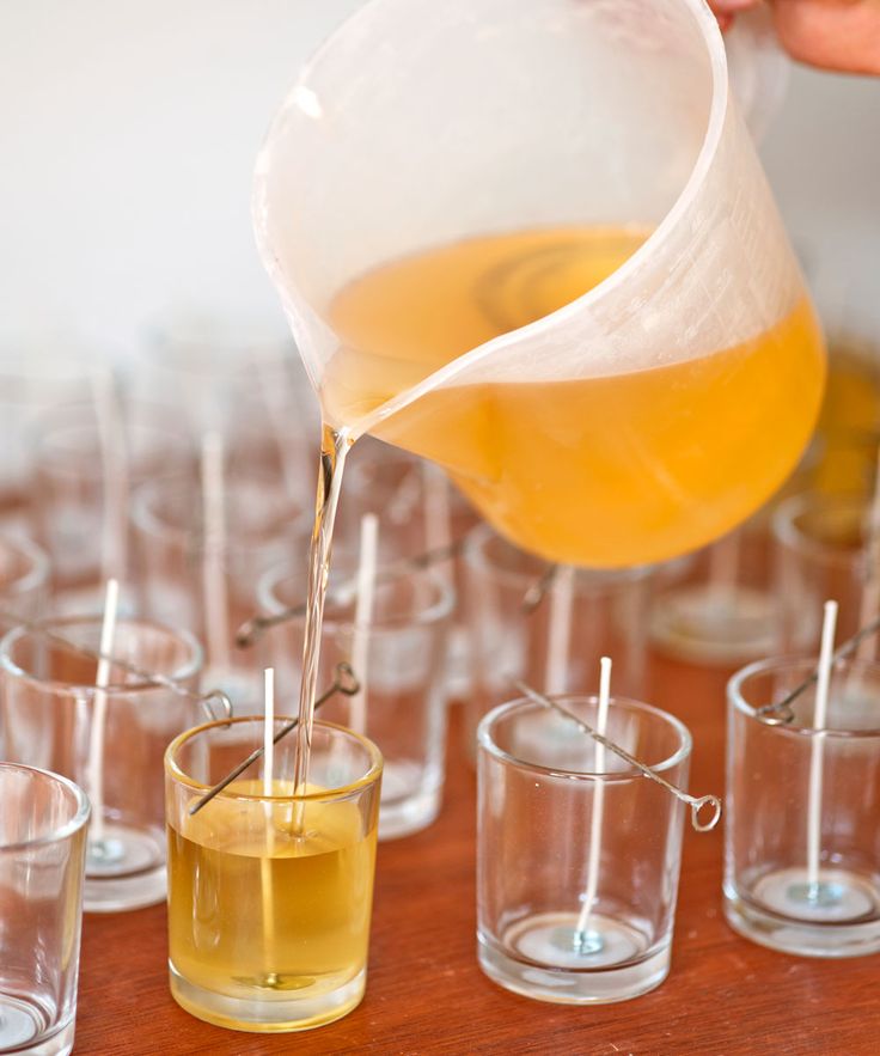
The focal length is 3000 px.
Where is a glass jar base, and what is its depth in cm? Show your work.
Location: (267, 1009)
Endpoints: (171, 995), (355, 1007)
Size in pixels = sqrt((355 - 171)**2 + (1007 - 995)**2) = 184 px
Physical size ~ 4.7 cm
Depth = focal length * physical size / size in pixels = 3000 * 4.7 / 184 = 76.6 cm
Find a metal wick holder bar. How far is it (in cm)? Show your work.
Location: (633, 761)
Endpoints: (515, 679), (716, 821)
Size in pixels = sqrt((716 - 515)**2 + (821 - 679)**2) = 246 px
Physical size ~ 6.4 cm
Depth = focal length * physical size / size in pixels = 3000 * 6.4 / 246 = 78.0 cm
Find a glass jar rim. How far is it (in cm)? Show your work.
Location: (260, 797)
Endpoints: (164, 761), (382, 770)
Size in pixels = sqrt((382 - 164)**2 + (770 - 761)**2) = 218 px
Physical size ~ 5.5 cm
Depth = focal length * physical size / size in pixels = 3000 * 5.5 / 218 = 75.7 cm
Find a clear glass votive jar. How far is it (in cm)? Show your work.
Location: (270, 876)
Endpoints: (266, 1031), (275, 720)
Size in pixels = sqrt((275 - 266)**2 + (1031 - 720)**2) = 311 px
Physical size ~ 7.9 cm
Depth = focal length * physical size / size in pixels = 3000 * 7.9 / 311 = 76.2 cm
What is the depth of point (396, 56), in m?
0.841
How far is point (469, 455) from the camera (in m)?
0.804
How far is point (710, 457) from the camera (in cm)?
80.8
